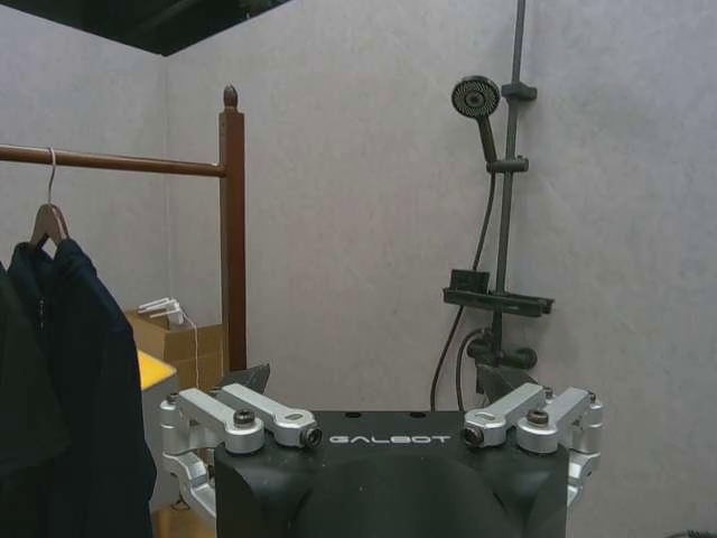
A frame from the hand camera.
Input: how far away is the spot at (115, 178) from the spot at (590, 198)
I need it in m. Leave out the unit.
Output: 2.086
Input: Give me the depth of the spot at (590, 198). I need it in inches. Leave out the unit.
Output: 43.9
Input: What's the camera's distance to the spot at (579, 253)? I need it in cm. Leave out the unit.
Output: 114.0
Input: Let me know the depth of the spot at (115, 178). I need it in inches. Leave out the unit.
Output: 85.1
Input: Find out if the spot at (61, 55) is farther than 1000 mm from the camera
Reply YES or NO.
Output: YES.
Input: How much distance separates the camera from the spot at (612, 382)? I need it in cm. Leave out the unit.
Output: 110.9
